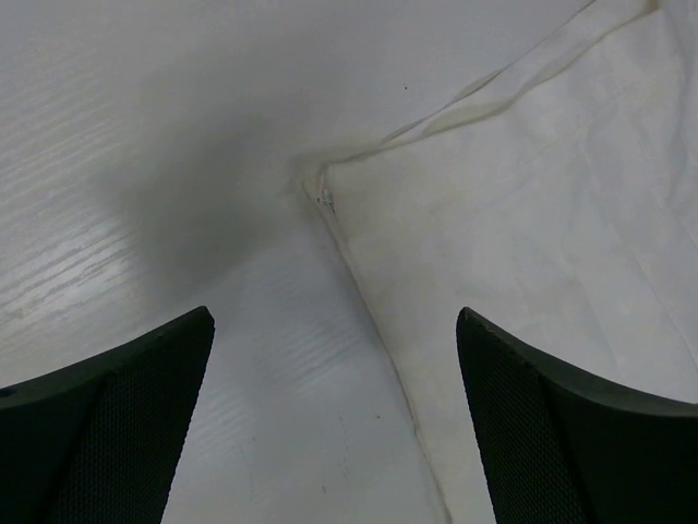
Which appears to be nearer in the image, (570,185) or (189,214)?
(189,214)

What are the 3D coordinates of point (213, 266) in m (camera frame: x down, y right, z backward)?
(0.000, -0.062, -0.195)

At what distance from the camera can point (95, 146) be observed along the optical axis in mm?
170

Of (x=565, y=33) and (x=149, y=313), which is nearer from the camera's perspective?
(x=149, y=313)

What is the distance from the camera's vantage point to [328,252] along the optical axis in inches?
8.31

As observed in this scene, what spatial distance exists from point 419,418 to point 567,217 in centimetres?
14.5

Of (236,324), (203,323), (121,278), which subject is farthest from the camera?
(236,324)

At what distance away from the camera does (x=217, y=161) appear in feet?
0.61

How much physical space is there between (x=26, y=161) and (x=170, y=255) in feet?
0.21

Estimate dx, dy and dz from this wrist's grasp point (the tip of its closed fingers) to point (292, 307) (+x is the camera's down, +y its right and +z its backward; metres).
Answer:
(0.004, -0.021, -0.061)

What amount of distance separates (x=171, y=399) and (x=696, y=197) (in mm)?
332

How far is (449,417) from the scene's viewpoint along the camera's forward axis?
25.4 centimetres

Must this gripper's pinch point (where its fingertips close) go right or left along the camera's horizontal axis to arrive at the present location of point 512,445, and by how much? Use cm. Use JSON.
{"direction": "right", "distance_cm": 4.3}

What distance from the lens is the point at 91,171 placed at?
17.2 centimetres

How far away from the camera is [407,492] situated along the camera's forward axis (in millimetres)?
257

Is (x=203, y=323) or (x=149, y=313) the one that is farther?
(x=149, y=313)

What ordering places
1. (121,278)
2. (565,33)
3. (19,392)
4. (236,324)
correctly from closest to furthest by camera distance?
1. (19,392)
2. (121,278)
3. (236,324)
4. (565,33)

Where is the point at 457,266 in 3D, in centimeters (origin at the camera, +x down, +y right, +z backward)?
(0.0, 5.9, -23.3)

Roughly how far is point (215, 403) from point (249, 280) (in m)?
0.06

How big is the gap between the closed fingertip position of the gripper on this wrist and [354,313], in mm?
74

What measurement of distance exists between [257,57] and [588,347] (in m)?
0.26

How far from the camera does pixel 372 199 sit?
21.2cm

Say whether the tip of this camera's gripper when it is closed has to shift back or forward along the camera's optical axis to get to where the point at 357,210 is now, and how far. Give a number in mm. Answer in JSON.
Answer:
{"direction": "forward", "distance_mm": 61}

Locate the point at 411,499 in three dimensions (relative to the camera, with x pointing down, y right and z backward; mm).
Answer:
(142, 38, -260)

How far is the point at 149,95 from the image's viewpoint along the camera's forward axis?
0.568 feet

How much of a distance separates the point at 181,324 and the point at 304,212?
0.308 ft

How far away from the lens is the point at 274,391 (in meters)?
0.22
